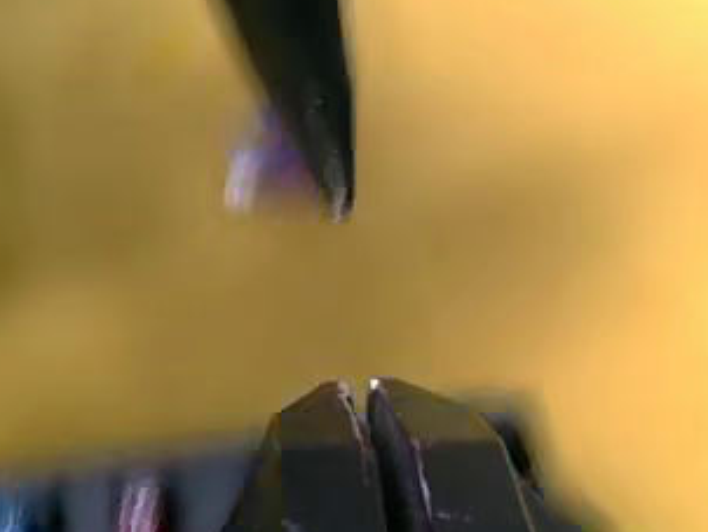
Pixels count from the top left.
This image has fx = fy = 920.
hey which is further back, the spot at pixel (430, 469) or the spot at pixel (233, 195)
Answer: The spot at pixel (233, 195).
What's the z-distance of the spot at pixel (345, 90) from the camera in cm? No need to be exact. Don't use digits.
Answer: Fourteen centimetres.
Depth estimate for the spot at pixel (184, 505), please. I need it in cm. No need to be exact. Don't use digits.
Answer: Eleven centimetres.
